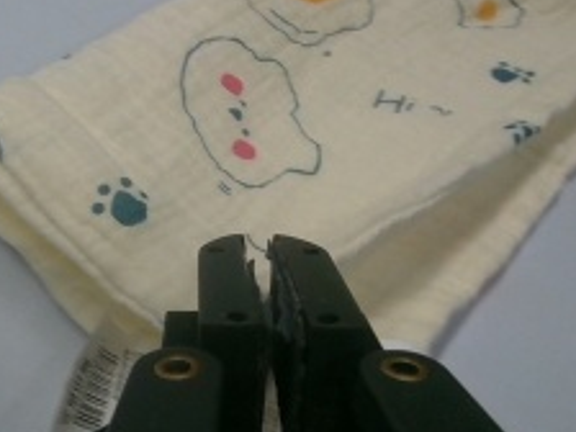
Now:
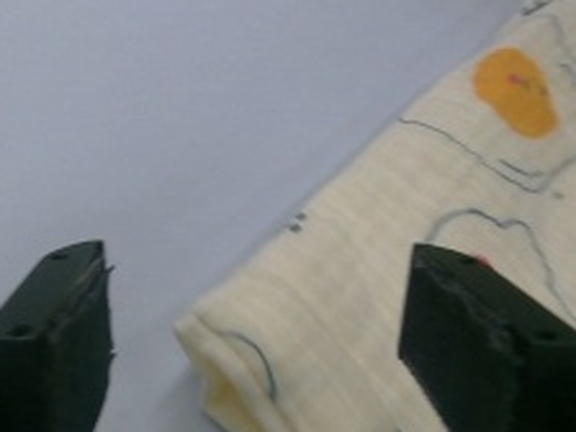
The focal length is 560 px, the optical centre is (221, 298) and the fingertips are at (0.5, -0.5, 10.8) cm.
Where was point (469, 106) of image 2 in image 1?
out of view
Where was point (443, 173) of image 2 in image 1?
[214, 7]
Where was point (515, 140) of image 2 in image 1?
out of view
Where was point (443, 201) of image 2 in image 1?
[210, 27]
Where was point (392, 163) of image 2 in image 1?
[171, 0]
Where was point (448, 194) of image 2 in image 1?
[216, 23]
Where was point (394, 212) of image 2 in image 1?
[161, 31]
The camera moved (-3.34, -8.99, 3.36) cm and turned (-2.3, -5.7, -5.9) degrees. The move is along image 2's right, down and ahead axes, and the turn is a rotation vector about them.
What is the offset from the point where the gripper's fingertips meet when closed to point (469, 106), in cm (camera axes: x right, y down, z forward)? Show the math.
Match in image 1: out of view, so can't triangulate
Depth by eye ~ 19.2 cm
Right of the camera = (x - centre x) * depth / focal length = (469 - 221) * 19.2 / 560 = 8.5 cm
Down from the camera = (y - centre y) * depth / focal length = (106 - 298) * 19.2 / 560 = -6.6 cm
From the fingertips = (right, down, depth) - fingertips = (8.5, -6.6, 19.2) - (0.5, -0.5, 10.8) = (8.0, -6.1, 8.4) cm
Would the fingertips close on that exact spot? no
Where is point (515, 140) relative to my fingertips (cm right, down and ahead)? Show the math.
Match in image 1: out of view, so can't triangulate
Depth by eye ~ 19.4 cm
Right of the camera = (x - centre x) * depth / focal length = (515 - 221) * 19.4 / 560 = 10.2 cm
Down from the camera = (y - centre y) * depth / focal length = (140 - 298) * 19.4 / 560 = -5.5 cm
From the fingertips = (right, down, depth) - fingertips = (10.2, -5.5, 19.4) - (0.5, -0.5, 10.8) = (9.7, -5.0, 8.6) cm
Would the fingertips close on that exact spot? no
